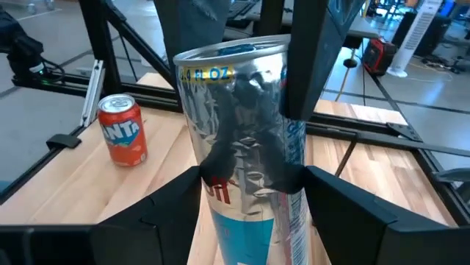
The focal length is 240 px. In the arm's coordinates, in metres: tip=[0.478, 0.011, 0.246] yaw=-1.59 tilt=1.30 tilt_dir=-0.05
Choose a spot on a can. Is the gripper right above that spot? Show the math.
Can: pixel (120, 118)
Where the gripper would land: (256, 174)
Offset right in the image ~ -0.176 m
Offset up in the image ~ 0.237 m
Image right, in the arm's axes = (cos(yaw), sin(yaw)) = (cos(-1.59), sin(-1.59)) = (-0.019, -1.000)
Image up, in the arm's axes = (-sin(yaw), cos(yaw)) = (1.000, -0.019)
Move = offset right * image right + offset up * image up = -0.176 * (-0.019, -1.000) + 0.237 * (1.000, -0.019) = (0.240, 0.171) m
Target = tip + move = (0.478, 0.011) + (0.240, 0.171) = (0.718, 0.182) m
Distance to move = sqrt(0.240**2 + 0.171**2) = 0.295 m
Lined up (within 0.02 m)? 0.295 >= 0.02, so no
